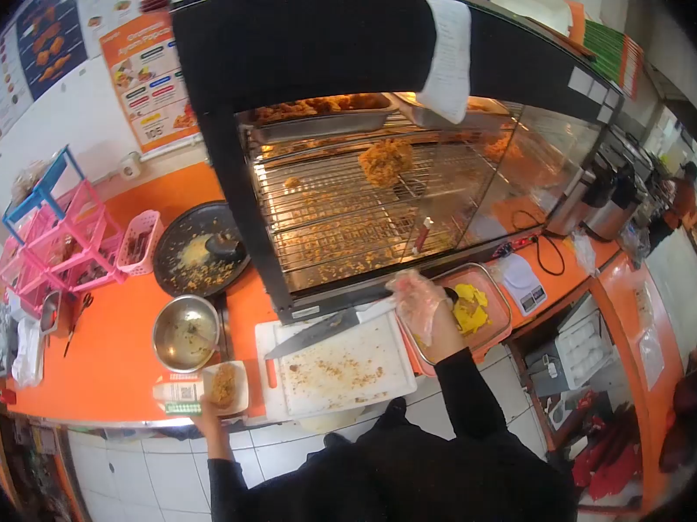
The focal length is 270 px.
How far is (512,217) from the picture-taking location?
82.3 centimetres

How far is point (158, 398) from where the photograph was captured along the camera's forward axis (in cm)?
43.4

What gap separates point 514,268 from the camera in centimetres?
71.4

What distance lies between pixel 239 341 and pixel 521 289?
2.636 ft

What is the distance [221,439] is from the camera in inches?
15.41

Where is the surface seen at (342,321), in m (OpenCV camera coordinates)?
(-0.013, 0.147, 0.638)

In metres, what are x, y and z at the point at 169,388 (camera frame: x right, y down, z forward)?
(-0.411, 0.297, 0.462)

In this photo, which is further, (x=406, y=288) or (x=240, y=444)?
(x=240, y=444)

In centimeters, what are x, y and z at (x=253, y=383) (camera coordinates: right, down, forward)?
(-22.1, 28.8, 55.4)

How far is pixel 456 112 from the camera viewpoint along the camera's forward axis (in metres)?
0.23

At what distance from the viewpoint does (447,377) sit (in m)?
0.40

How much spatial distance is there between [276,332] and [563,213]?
105.4cm

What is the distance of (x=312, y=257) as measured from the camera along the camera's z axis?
597 millimetres

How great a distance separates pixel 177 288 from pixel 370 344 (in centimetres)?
53.8

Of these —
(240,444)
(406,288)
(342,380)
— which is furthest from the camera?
(240,444)

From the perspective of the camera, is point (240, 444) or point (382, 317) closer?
point (382, 317)

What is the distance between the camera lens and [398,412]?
4.100ft

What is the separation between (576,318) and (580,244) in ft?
1.75

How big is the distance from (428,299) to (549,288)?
66.3 cm

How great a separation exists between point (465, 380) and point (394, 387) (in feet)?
0.70

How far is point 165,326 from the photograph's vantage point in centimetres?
59.0

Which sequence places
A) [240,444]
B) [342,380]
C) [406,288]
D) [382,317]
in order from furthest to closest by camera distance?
[240,444]
[382,317]
[342,380]
[406,288]
